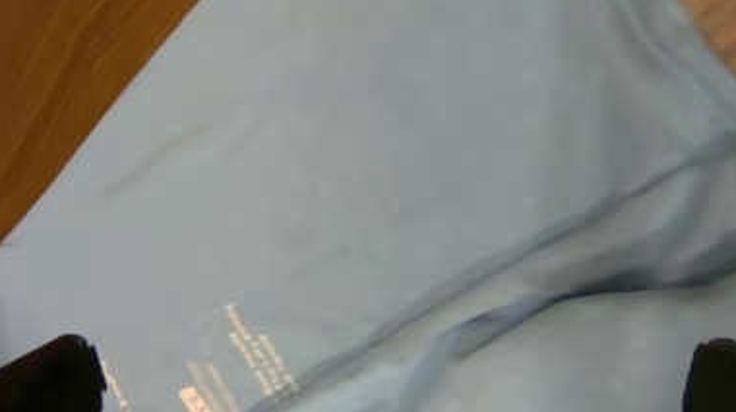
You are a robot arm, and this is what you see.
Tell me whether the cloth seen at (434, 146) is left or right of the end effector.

right

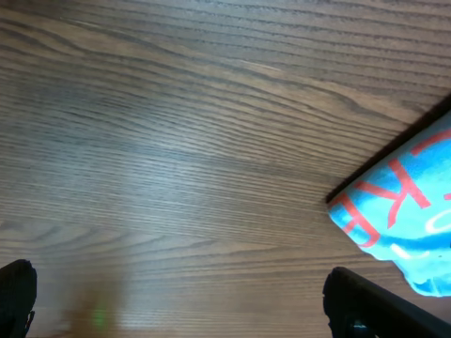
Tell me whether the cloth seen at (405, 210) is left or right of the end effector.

right

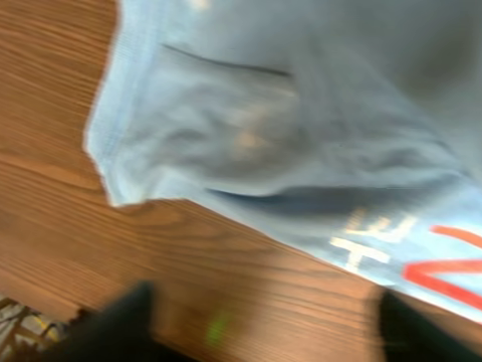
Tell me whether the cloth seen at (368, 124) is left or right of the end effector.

right

